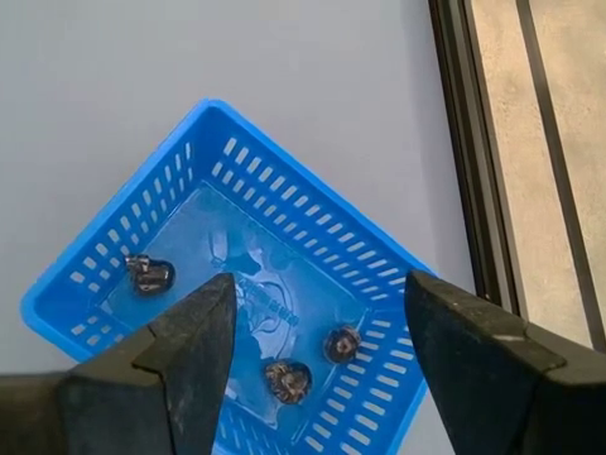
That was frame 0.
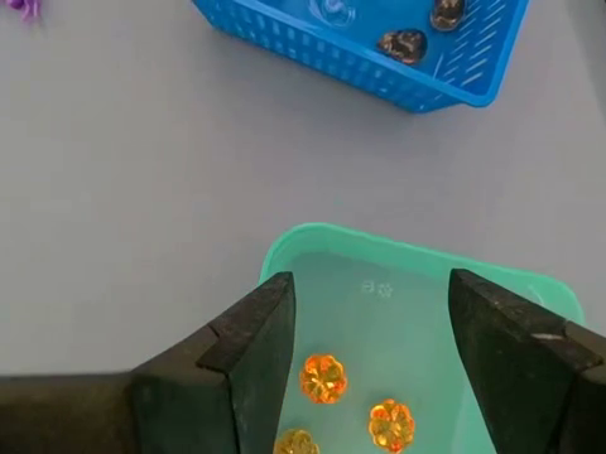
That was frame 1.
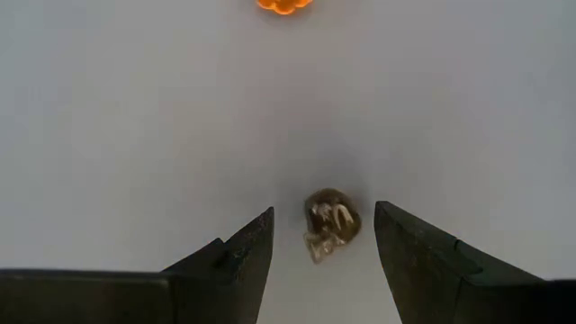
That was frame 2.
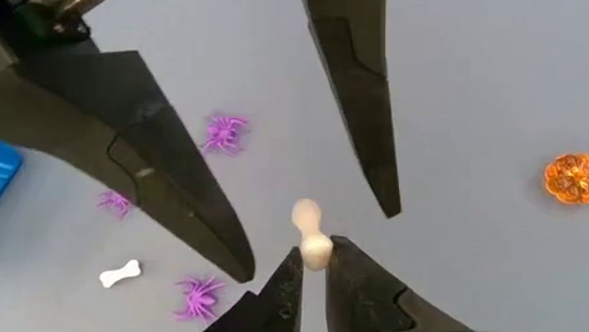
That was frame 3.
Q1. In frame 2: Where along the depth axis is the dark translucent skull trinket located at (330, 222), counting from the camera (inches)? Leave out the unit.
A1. 4.0

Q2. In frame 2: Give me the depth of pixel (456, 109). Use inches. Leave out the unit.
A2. 4.4

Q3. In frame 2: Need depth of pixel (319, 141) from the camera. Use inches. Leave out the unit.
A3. 4.4

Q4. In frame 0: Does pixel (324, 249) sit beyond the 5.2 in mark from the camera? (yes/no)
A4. yes

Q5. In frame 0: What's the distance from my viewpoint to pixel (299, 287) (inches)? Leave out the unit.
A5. 9.0

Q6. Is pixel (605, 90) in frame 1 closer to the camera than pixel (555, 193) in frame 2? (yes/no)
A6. no

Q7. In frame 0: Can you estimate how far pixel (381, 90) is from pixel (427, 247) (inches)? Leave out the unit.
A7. 4.3

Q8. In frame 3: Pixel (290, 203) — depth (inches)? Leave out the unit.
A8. 9.0

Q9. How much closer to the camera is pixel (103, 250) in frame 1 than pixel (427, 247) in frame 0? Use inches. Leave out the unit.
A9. 2.3

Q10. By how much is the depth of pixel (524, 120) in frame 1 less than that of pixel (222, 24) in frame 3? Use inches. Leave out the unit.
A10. 2.1

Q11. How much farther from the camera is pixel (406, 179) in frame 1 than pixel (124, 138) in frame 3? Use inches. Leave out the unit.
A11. 4.9

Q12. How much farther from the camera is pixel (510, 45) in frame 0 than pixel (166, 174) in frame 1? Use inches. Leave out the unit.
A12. 49.8

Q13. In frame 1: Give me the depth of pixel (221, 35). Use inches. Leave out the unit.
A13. 8.6

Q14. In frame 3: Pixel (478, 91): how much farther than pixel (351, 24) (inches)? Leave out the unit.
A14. 5.3

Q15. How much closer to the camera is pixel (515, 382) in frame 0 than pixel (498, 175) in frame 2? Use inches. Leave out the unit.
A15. 2.0

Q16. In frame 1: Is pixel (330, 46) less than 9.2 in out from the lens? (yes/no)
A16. yes

